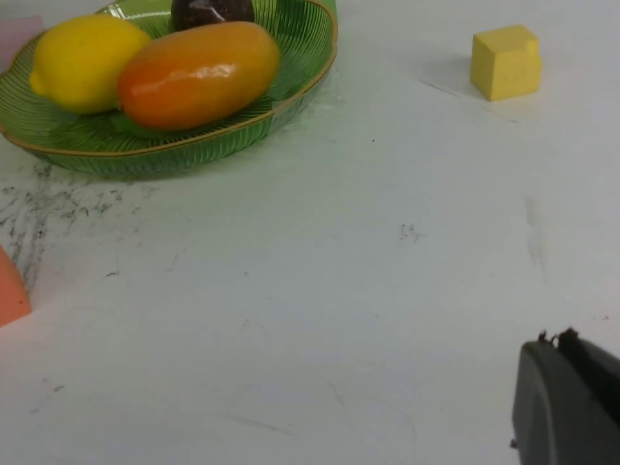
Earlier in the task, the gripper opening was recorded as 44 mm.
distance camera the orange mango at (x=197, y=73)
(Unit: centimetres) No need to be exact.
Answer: 36
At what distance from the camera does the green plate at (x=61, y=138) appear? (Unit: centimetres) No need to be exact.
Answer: 41
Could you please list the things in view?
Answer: I can see a green dish, a lemon, an orange mango-like fruit, a dark round fruit, a yellow block, an orange-red object, a pink object and a dark gripper part.
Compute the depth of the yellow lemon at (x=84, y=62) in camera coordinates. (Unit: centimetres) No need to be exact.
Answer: 38
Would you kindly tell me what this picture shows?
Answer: It shows a white, marked work surface with a dish of fruit, a small block and part of a dark gripper in view.
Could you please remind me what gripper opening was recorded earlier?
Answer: The recorded gripper opening was 44 mm.
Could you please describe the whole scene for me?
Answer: A scuffed white surface fills most of the view, with a green, ribbed, gold-rimmed dish of fruit at the upper left. A small yellow block sits at the upper right, and an orange-red object is partly visible at the left edge. A dark gripper part shows in the lower right corner.
